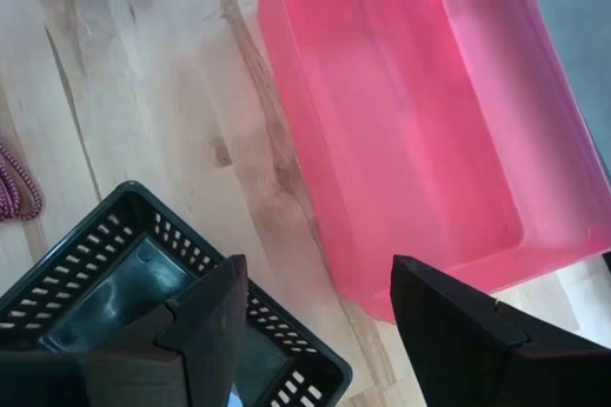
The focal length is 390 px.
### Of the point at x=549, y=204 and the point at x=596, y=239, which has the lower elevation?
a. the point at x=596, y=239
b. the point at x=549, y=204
b

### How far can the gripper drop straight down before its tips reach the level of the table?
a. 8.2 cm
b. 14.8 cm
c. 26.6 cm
b

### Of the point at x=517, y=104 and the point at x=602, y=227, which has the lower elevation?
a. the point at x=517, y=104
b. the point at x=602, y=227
a

